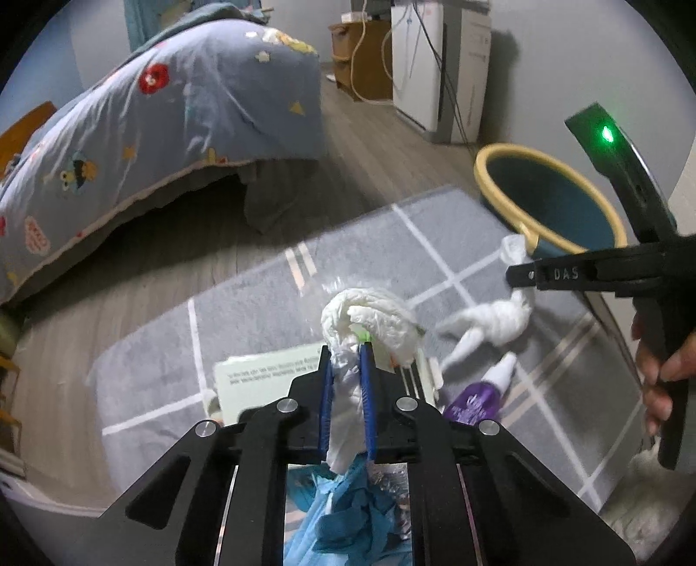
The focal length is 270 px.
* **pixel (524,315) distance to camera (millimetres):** 173
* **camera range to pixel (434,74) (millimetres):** 651
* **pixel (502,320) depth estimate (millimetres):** 169
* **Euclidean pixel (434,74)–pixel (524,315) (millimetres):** 891
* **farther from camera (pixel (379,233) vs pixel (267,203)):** pixel (267,203)
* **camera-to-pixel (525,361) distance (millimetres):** 186
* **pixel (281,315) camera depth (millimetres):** 231
